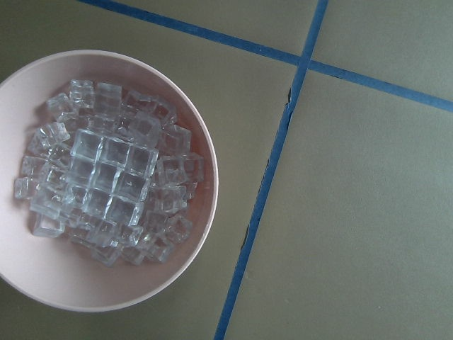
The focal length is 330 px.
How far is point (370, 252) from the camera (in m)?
0.34
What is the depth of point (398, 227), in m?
0.34
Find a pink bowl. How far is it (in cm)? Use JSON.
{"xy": [52, 270], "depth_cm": 28.9}
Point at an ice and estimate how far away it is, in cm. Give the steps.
Location: (81, 88)
Opposite edges: (82, 80), (82, 107)
Size in the image = 107 − 80 = 27 px
Actual size ≈ 2.3 cm
Depth = focal length × actual size / size in the image = 330 × 2.3 / 27 = 28.1 cm
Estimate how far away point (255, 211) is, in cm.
34.2
